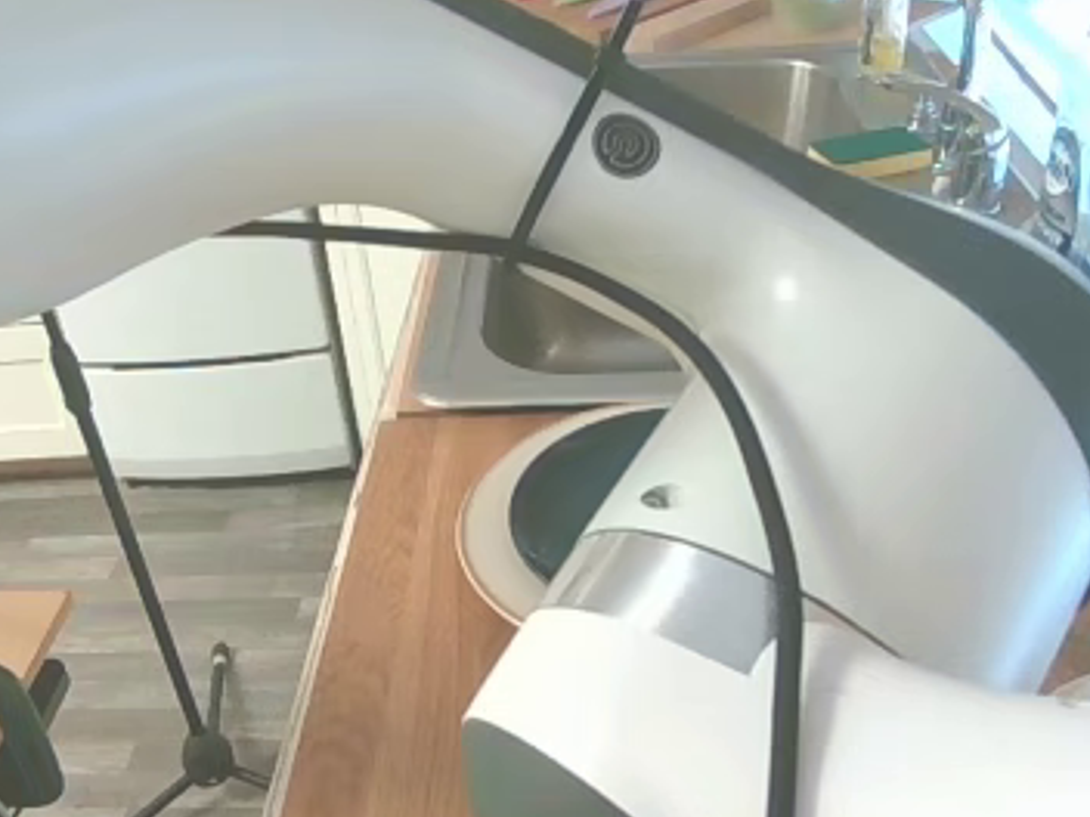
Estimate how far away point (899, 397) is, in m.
0.232
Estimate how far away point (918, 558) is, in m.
0.217
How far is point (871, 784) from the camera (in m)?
0.185
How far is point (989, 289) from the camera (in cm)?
24.2
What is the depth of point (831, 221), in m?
0.257
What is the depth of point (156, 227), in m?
0.268
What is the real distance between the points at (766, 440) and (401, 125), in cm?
10.4
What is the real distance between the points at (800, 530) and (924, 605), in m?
0.025
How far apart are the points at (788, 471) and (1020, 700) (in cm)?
5.9
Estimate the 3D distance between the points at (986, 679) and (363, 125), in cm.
16.5
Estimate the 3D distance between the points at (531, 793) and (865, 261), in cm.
12.7
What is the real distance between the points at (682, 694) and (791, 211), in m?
0.109
